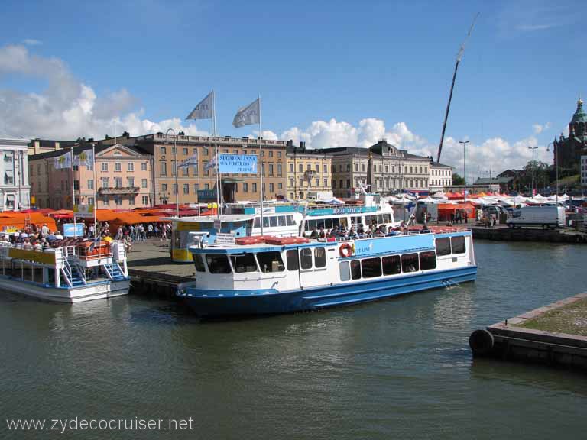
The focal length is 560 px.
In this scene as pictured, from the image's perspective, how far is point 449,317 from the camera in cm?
2488

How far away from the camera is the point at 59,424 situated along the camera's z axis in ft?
49.8

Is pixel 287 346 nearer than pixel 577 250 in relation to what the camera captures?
Yes

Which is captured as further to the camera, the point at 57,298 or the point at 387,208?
the point at 387,208

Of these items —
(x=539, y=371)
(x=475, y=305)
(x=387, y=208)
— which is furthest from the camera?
(x=387, y=208)

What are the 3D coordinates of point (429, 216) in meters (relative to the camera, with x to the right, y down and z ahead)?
(18.01, -0.46, 74.19)

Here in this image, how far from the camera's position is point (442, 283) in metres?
31.1

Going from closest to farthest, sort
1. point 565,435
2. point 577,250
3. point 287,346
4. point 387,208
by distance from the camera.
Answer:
point 565,435 < point 287,346 < point 387,208 < point 577,250

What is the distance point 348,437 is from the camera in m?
14.1

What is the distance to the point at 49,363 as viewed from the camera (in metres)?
19.7

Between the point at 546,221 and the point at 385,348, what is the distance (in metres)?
47.6

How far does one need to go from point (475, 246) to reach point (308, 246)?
112ft

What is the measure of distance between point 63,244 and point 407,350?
2087 centimetres

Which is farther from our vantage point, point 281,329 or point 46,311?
point 46,311

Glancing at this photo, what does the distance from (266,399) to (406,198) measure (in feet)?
195

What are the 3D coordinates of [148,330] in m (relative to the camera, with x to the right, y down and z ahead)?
(-6.13, 4.67, 23.64)

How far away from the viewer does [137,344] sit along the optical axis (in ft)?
70.5

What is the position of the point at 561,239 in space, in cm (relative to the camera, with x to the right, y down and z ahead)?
(2690, 196, 5612)

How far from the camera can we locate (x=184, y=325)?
2441cm

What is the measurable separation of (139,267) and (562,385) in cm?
2546

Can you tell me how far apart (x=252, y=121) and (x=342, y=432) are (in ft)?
63.4

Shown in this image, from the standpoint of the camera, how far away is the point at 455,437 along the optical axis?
13906 millimetres

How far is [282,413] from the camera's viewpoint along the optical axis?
15344 mm
